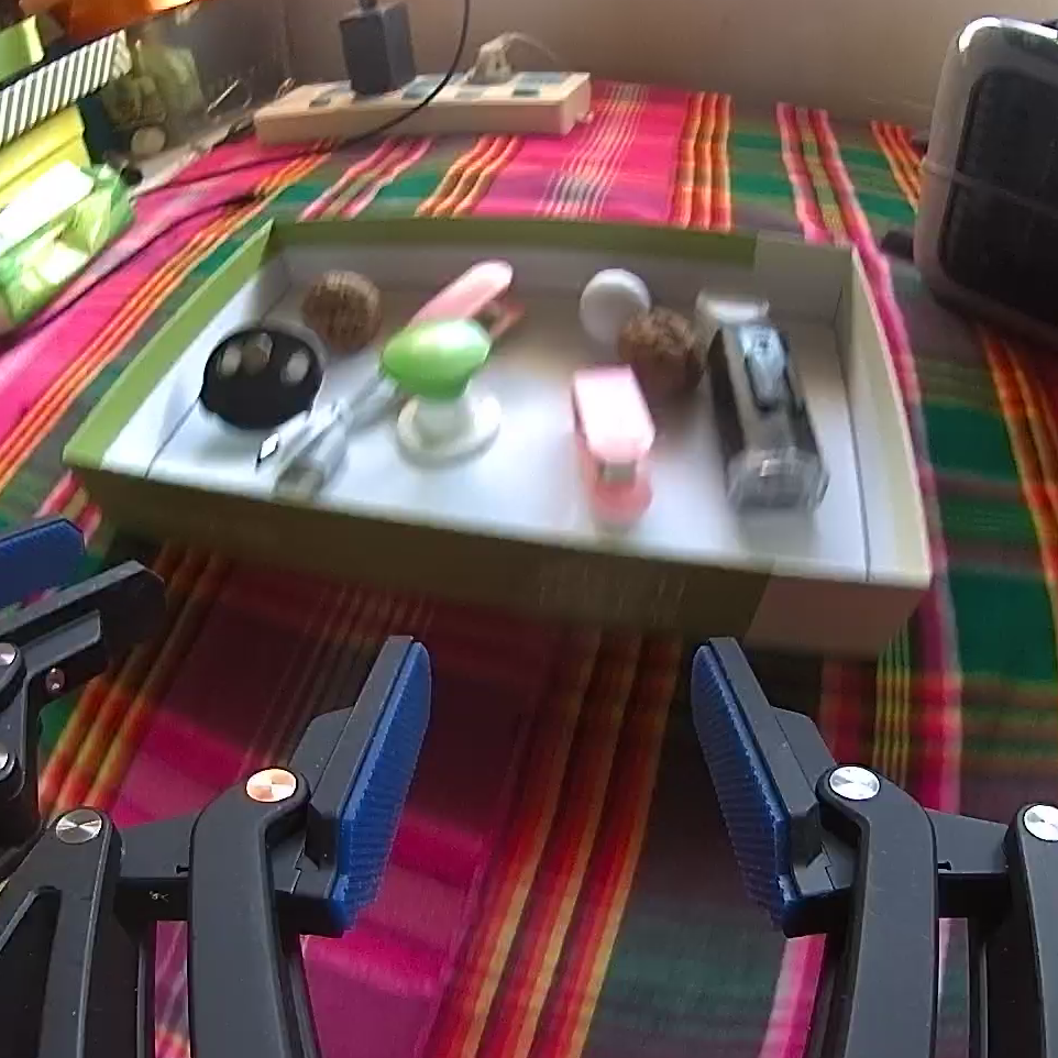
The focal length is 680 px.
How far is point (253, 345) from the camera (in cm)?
21.1
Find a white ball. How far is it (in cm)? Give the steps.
Location: (612, 299)
Edges: (584, 330), (637, 276)
Size in the image = √((637 - 584)² + (330 - 276)²) = 76 px
Physical size ≈ 2.7 cm
Distance from the camera = focal length × physical size / size in the image = 680 × 2.7 / 76 = 24.2 cm
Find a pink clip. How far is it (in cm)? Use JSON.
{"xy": [612, 418], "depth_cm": 18.2}
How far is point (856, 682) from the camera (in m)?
0.154
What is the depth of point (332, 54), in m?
0.565
